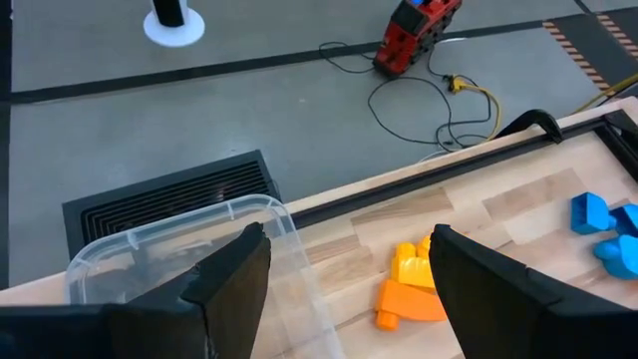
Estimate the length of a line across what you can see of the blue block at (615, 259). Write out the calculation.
True size ≈ 5.9 cm
Opposite edges: (615, 238), (615, 276)
Size in the image = 276 - 238 = 38 px
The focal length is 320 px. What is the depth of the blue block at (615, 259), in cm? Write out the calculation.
Depth = focal length * true size / size in the image = 320 * 5.9 / 38 = 49.7 cm
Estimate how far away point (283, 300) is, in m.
0.413
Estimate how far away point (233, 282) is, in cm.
7.1
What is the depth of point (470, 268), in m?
0.080
